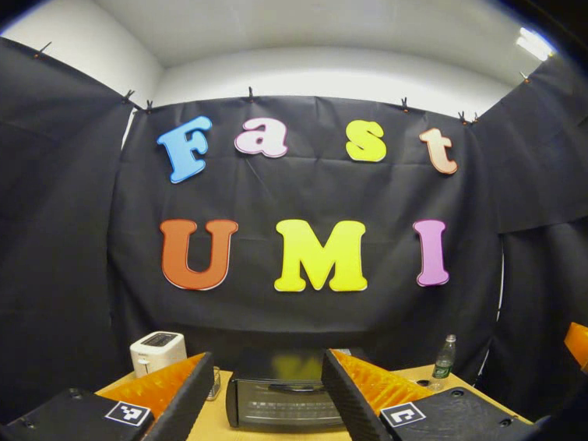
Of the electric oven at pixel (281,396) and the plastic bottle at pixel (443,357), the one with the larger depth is the plastic bottle.
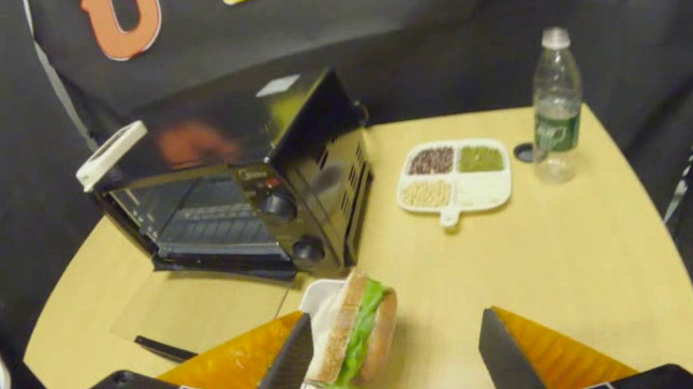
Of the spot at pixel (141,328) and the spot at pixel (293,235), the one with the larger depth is the spot at pixel (141,328).
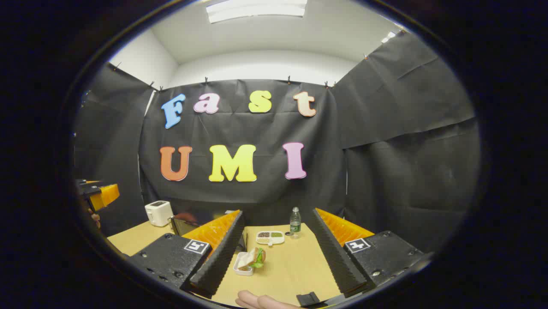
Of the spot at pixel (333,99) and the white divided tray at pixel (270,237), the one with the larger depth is the spot at pixel (333,99).
